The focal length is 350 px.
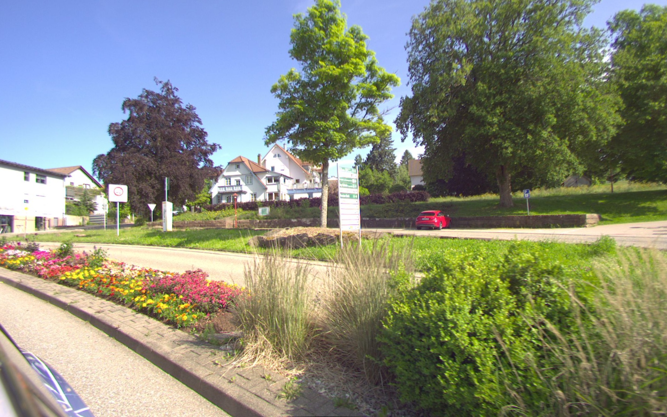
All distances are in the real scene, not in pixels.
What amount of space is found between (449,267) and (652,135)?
111ft

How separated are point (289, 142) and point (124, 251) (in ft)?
28.4

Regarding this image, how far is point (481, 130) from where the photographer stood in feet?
85.6

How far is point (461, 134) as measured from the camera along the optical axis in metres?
29.8

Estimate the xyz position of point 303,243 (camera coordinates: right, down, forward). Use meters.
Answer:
(-0.85, 1.20, 11.98)

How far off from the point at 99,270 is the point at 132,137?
3828 centimetres

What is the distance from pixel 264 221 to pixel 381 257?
27.9 m

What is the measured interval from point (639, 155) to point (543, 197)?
786 cm

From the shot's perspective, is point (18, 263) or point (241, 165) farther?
point (241, 165)

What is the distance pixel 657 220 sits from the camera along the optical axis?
946 inches

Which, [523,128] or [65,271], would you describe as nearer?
[65,271]

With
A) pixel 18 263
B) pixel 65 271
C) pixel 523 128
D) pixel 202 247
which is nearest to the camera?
pixel 65 271

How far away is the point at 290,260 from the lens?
10.9 m

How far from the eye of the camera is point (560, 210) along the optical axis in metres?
27.0

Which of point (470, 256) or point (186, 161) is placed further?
point (186, 161)

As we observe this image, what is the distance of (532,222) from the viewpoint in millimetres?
25306

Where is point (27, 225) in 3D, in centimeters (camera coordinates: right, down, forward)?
(-4005, 238, 4617)

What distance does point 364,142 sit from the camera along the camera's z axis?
15394 mm

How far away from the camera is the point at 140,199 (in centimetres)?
3920

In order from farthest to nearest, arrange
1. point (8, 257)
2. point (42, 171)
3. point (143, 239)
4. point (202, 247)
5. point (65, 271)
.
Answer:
1. point (42, 171)
2. point (143, 239)
3. point (202, 247)
4. point (8, 257)
5. point (65, 271)

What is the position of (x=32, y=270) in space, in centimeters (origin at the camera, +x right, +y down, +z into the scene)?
(-703, 146, 823)

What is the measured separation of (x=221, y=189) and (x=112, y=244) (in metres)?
36.4

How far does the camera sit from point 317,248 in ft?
38.5
